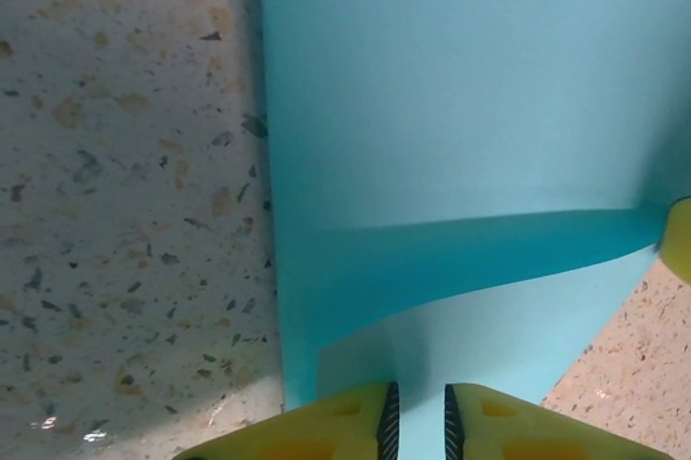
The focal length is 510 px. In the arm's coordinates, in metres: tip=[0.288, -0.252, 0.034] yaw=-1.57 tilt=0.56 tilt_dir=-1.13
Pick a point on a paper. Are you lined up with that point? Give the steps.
Paper: pixel (485, 77)
Where the gripper would land: (375, 358)
Error right in the picture ≈ 0.025 m
Error up in the picture ≈ 0.060 m
Picture right, in the arm's axes = (cos(yaw), sin(yaw)) = (cos(-1.57), sin(-1.57)) = (0.001, -1.000)
Picture up, in the arm's axes = (-sin(yaw), cos(yaw)) = (1.000, 0.001)
Move = error right × picture right + error up × picture up = 0.025 × (0.001, -1.000) + 0.060 × (1.000, 0.001) = (0.060, -0.025) m
Target = tip + move = (0.288, -0.252) + (0.060, -0.025) = (0.348, -0.277) m
Length of the move = √(0.060² + (-0.025)²) = 0.065 m
Lined up (within 0.02 m)? 0.065 ≥ 0.02, so no
